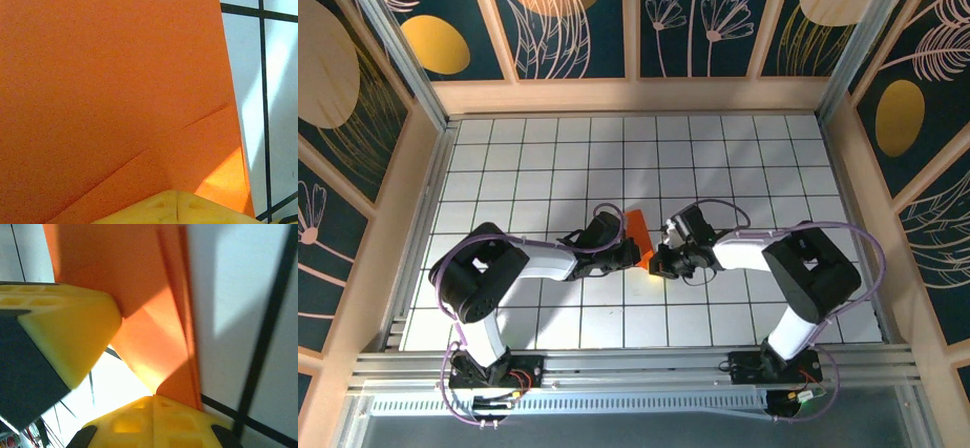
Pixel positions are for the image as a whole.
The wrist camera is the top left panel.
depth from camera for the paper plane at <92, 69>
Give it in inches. 3 in.
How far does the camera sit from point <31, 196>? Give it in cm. 7 cm.
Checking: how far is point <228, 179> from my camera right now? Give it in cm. 11 cm.
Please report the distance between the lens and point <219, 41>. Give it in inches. 4 in.
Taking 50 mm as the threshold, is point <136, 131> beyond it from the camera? Yes.
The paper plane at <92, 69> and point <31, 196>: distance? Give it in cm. 4 cm.
